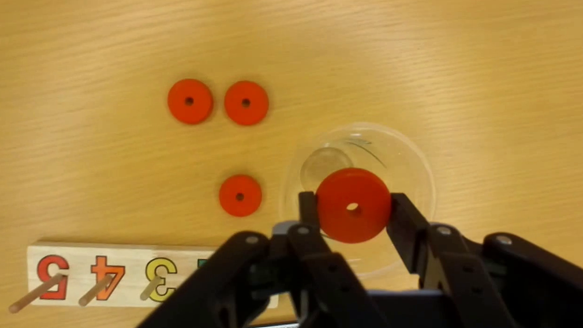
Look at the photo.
**How far does the peg strip at (133, 275) lie from the point of view of this shot? Roughly is fine.**
30 cm

**the depth at the point at (70, 48)? Roughly is fine.**
28 cm

**Let me know the depth of the point at (405, 118). Roughly is fine.**
30 cm

**Give me the range from the camera to the point at (103, 293). Roughly is fine.**
30 cm

**What is the Euclidean distance between the peg strip at (133, 275) and the point at (102, 211)? Roughly is fine.**
6 cm

**depth from camera for the point at (280, 63)
Roughly is fine.**
29 cm

**The point at (405, 118) is how far from the point at (562, 176)? Roughly is fine.**
16 cm

**How far is it from the point at (70, 48) over to the point at (280, 63)? Roughly is fine.**
17 cm

